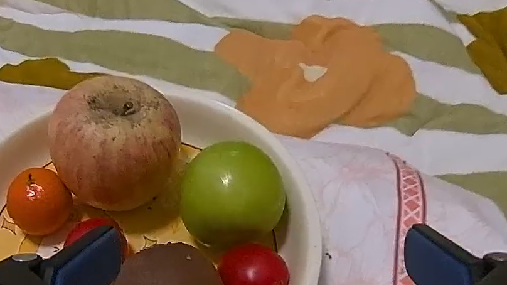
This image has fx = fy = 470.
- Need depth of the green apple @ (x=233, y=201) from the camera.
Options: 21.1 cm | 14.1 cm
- 21.1 cm
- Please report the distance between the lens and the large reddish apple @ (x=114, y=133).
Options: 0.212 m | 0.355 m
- 0.212 m
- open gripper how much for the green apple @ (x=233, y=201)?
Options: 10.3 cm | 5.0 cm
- 5.0 cm
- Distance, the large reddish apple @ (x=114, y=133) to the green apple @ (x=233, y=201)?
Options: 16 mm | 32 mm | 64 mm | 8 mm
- 64 mm
